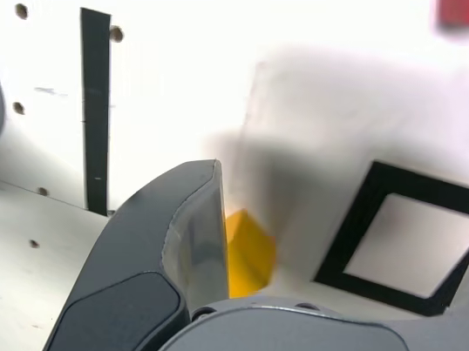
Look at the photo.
The camera's distance to the straight black strip @ (94, 22) comes out to 20 cm.
Judging from the image, the straight black strip @ (94, 22) is about 15 cm long.
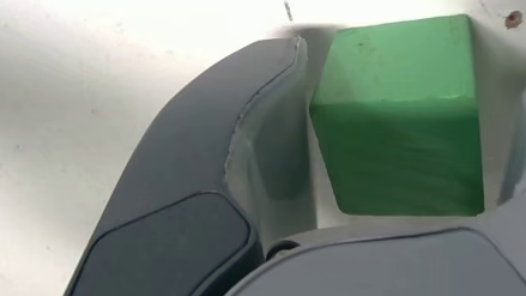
The camera's distance to the green cube comes out to 11 cm.
